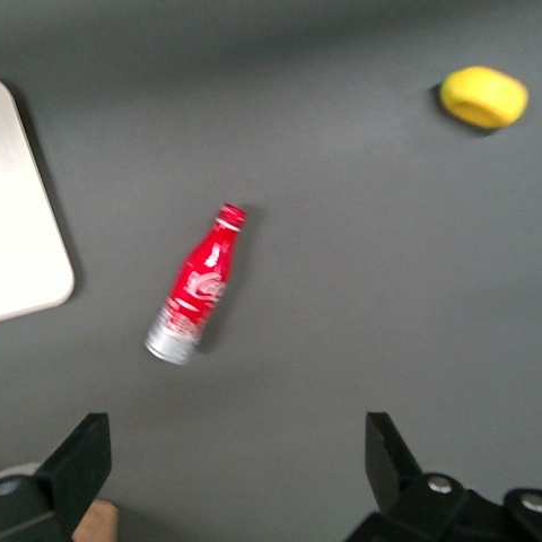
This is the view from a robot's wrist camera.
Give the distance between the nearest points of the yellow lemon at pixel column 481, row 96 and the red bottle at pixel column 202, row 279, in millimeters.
239

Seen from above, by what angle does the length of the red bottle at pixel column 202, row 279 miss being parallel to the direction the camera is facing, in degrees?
28

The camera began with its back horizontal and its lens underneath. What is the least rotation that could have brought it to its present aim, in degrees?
9

